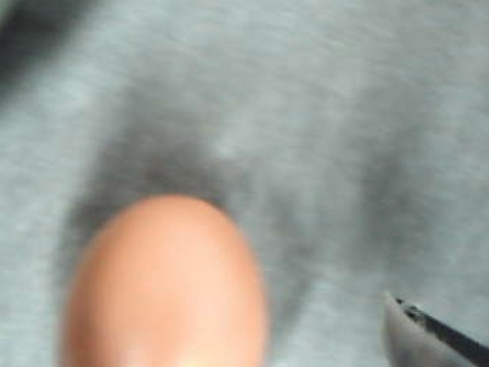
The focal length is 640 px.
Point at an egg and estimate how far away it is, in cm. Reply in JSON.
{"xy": [166, 319], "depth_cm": 12.0}
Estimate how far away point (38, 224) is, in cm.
15.9
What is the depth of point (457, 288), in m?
0.148
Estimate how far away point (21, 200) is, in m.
0.160
